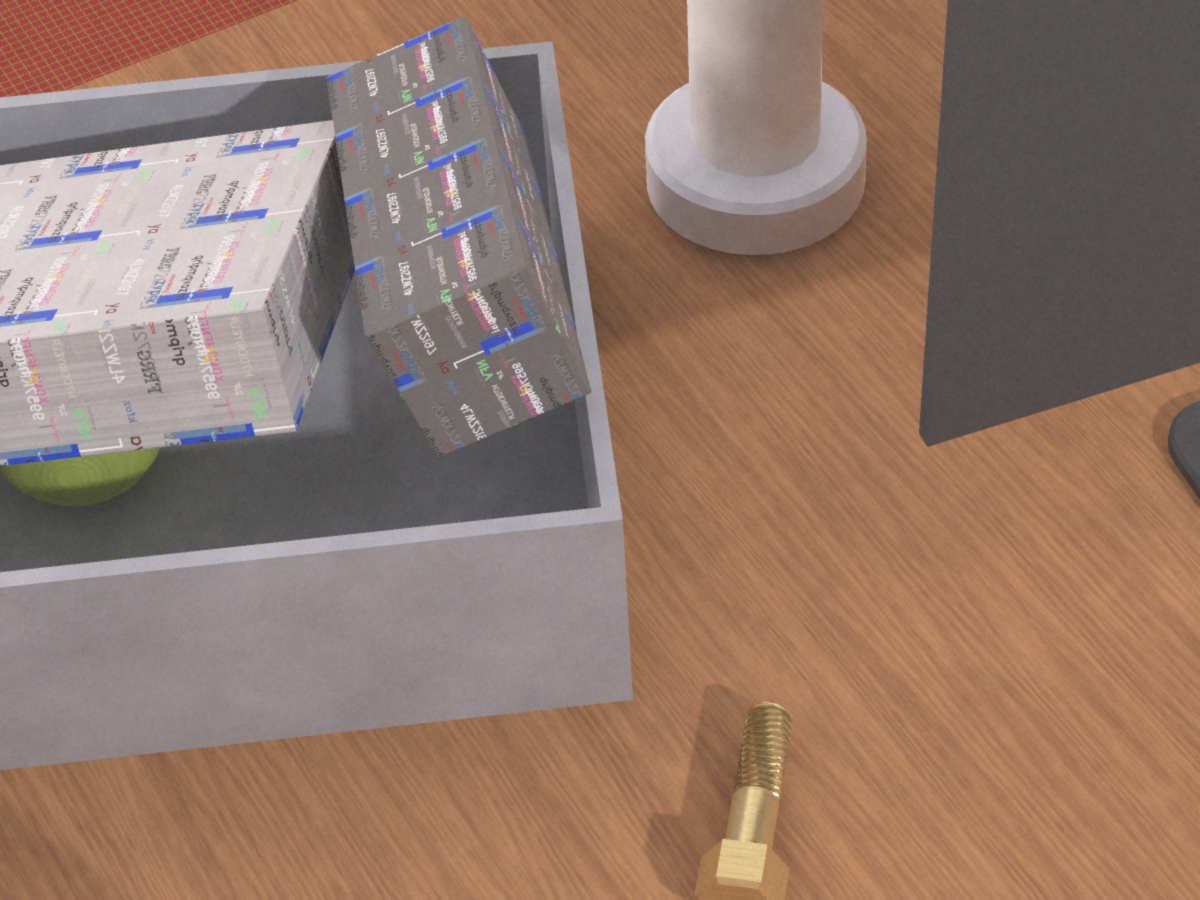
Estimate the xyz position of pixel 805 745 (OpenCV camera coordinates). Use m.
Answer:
(0.087, 0.125, 1.151)

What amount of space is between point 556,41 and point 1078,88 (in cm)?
56.0

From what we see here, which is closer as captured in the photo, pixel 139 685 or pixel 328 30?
pixel 139 685

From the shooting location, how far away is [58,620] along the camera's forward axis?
1091 mm

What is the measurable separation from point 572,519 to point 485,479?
17.8cm

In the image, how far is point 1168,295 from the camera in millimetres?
1051

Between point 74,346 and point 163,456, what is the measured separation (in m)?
0.196

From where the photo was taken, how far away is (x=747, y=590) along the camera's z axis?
1.208 metres

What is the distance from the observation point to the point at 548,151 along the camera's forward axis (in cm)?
127.1

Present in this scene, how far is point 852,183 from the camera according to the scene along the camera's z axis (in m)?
1.345

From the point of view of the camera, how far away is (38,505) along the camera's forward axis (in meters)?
1.256

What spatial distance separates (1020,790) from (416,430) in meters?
0.336

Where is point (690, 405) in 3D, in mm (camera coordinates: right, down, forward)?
(43, -21, 1285)

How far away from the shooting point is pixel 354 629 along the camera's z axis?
3.658 ft

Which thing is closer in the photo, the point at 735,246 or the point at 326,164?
the point at 326,164

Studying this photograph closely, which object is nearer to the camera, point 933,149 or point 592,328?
point 592,328

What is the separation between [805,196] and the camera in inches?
52.27
